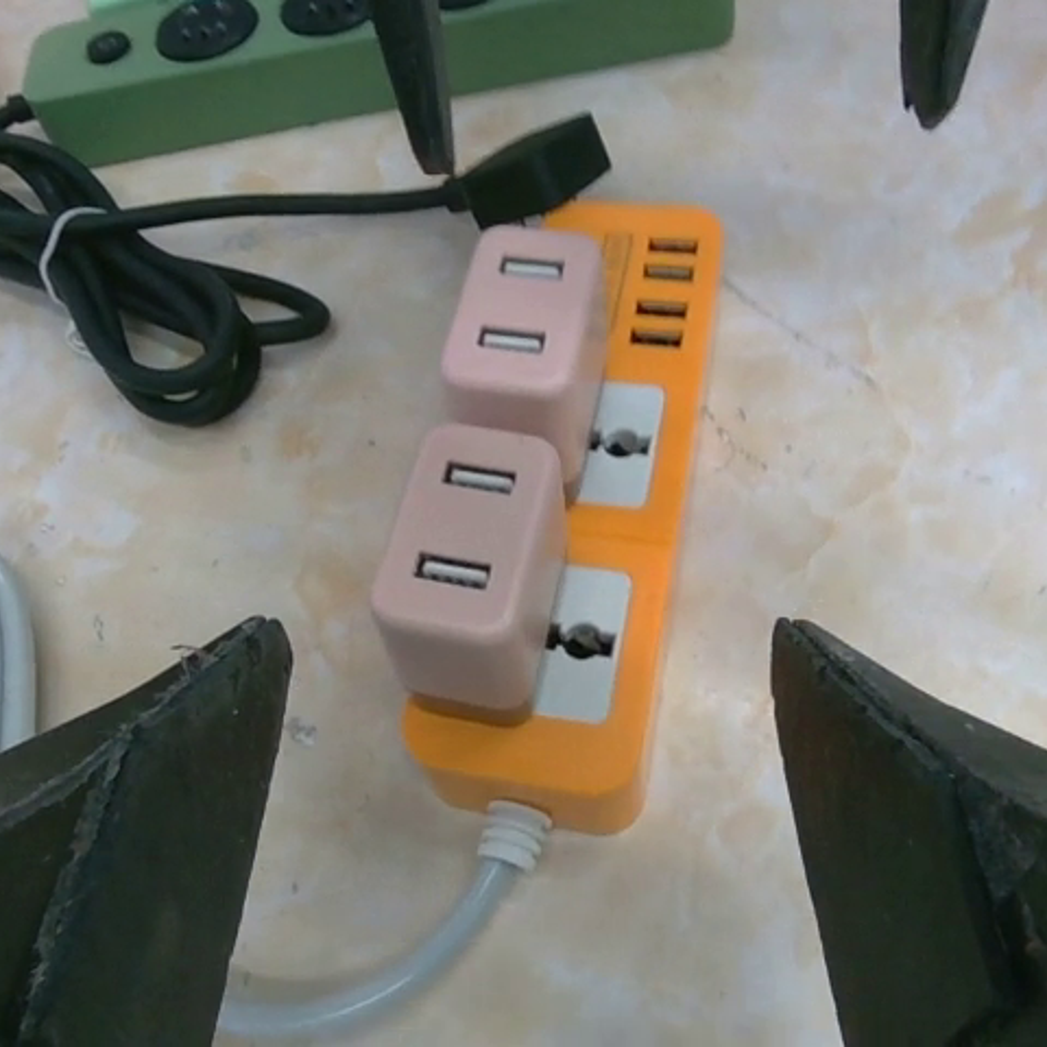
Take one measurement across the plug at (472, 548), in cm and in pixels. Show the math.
Actual size ≈ 5.2 cm
Endpoints: (439, 707), (498, 430)
Size in pixels = √((498 − 439)² + (707 − 430)²) = 283 px
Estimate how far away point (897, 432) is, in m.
0.24
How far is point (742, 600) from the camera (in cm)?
22.6
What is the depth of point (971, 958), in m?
0.08
